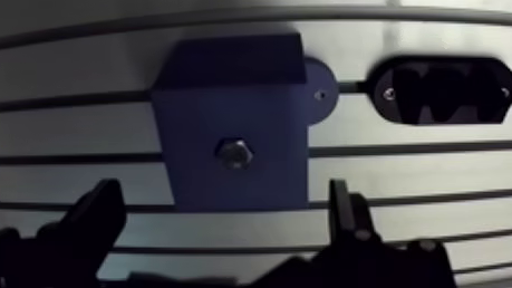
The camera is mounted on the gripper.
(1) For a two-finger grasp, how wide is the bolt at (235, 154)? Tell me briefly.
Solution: In reality, the bolt at (235, 154) is 1.8 centimeters wide.
